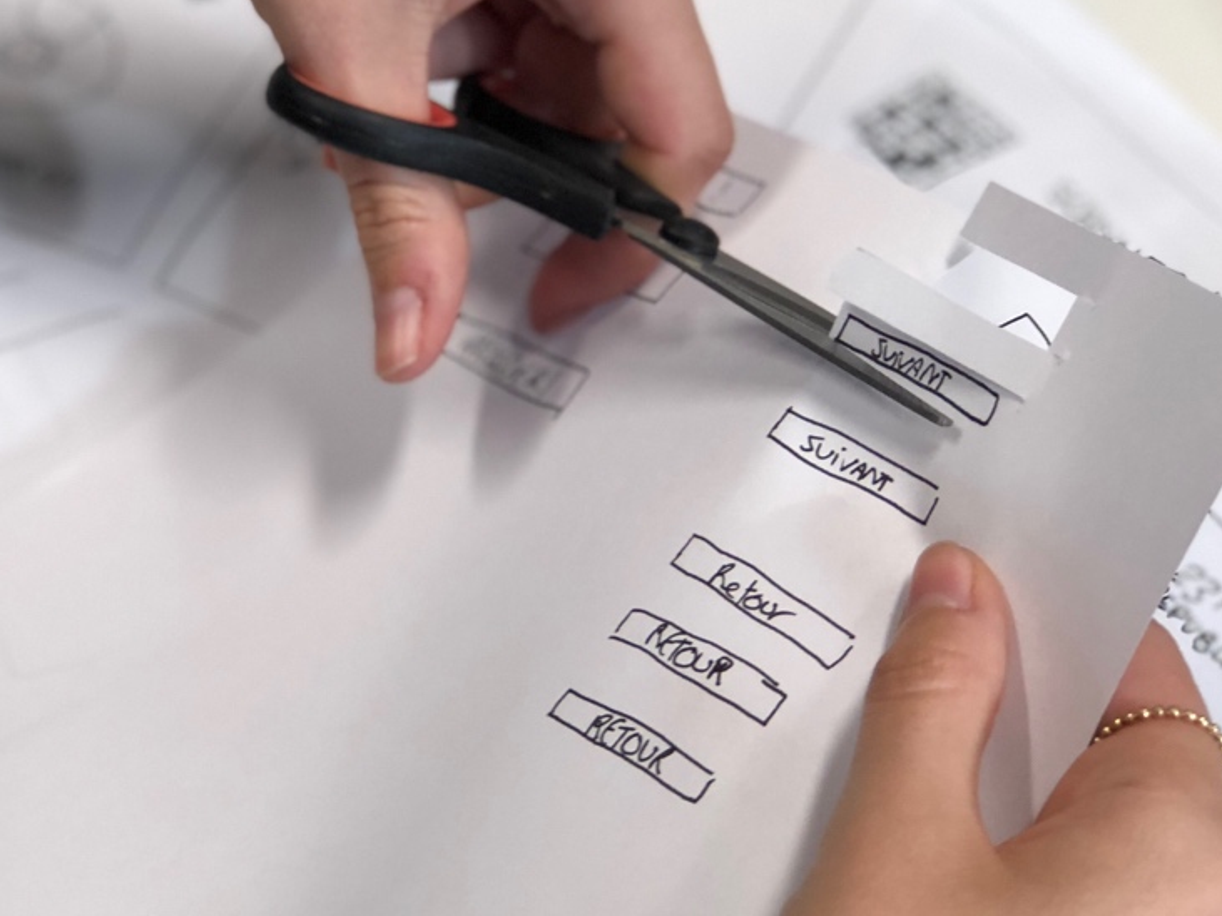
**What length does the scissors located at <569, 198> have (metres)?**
0.150 metres

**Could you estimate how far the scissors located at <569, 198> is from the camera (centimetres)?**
31.1 centimetres

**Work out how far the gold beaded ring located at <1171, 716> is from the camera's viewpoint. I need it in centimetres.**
25.9 centimetres

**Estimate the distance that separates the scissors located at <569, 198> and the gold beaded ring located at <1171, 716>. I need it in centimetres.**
14.6 centimetres

